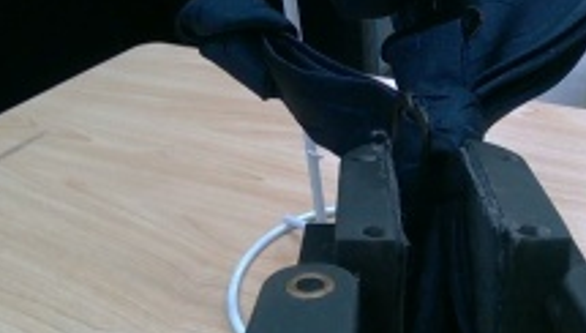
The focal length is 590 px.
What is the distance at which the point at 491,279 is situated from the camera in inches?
3.01

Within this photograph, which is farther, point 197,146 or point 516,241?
point 197,146

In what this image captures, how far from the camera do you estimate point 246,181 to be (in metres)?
0.445

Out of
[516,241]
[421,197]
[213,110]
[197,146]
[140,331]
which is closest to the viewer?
[516,241]

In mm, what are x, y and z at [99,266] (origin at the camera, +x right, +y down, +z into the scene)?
(-118, 62, 389)

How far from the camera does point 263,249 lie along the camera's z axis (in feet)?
1.234

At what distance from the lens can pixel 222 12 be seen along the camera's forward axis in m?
0.122

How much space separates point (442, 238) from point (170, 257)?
0.308 metres

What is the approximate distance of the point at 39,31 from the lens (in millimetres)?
1269

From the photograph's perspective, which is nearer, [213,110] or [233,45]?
[233,45]

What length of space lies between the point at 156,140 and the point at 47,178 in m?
0.086

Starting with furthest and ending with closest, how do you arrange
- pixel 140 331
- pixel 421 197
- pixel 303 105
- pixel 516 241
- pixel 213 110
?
pixel 213 110, pixel 140 331, pixel 303 105, pixel 421 197, pixel 516 241

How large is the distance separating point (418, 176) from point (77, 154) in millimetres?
456

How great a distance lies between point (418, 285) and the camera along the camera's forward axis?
95mm

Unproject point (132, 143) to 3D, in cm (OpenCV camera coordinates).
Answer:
(-13.1, -1.9, 51.7)

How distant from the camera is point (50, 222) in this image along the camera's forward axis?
0.437 meters

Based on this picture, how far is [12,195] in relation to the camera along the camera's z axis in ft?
1.557

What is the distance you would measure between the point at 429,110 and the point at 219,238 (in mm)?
296

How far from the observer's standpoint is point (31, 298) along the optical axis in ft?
1.226

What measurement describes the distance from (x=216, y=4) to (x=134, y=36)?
144.5cm

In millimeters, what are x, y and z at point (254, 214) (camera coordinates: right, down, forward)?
(-24, 32, 410)

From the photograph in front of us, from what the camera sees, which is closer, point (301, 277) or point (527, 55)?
point (301, 277)

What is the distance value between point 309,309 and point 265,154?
1.338 feet
